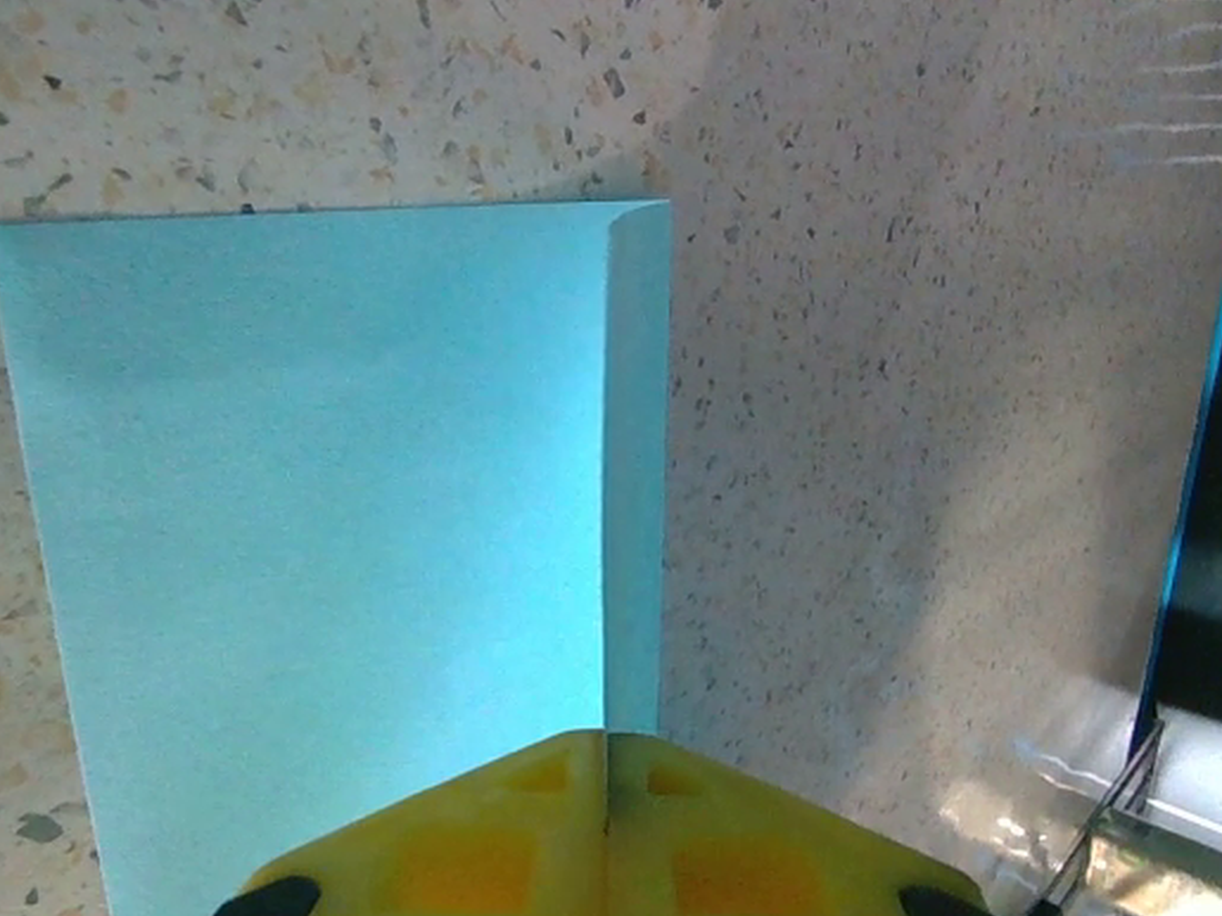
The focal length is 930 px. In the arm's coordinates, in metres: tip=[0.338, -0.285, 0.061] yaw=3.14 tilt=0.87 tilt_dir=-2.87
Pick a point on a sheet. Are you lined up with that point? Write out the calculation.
Sheet: pixel (312, 546)
Where the gripper would land, going straight down: (342, 640)
Error right in the picture ≈ -0.003 m
Error up in the picture ≈ 0.015 m
Picture right, in the arm's axes = (cos(yaw), sin(yaw)) = (cos(3.14), sin(3.14)) = (-1.000, 0.002)
Picture up, in the arm's axes = (-sin(yaw), cos(yaw)) = (-0.002, -1.000)
Move = error right × picture right + error up × picture up = -0.003 × (-1.000, 0.002) + 0.015 × (-0.002, -1.000) = (0.003, -0.015) m
Goal = tip + move = (0.338, -0.285) + (0.003, -0.015) = (0.341, -0.300) m
Length of the move = √(0.003² + (-0.015)²) = 0.015 m
Lined up (within 0.02 m)? 0.015 < 0.02, so yes
